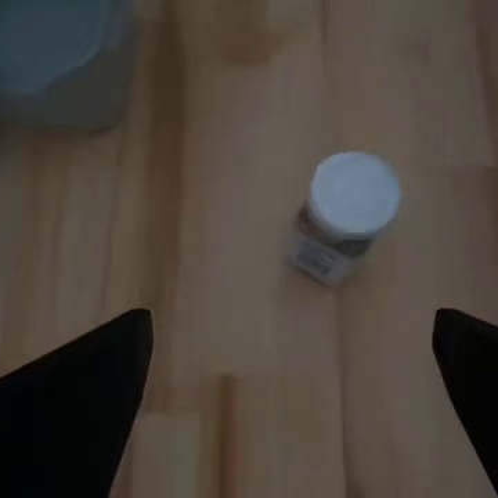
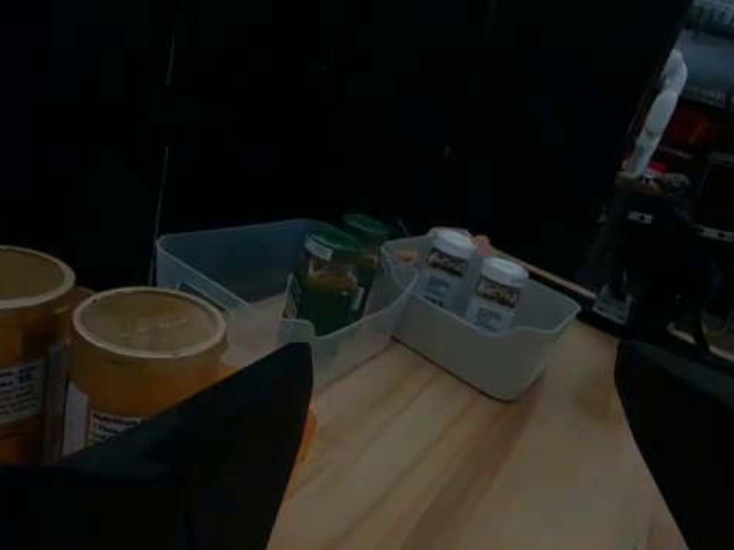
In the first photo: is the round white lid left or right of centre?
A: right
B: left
A: right
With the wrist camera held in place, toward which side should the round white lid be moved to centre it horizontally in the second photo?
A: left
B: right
A: left
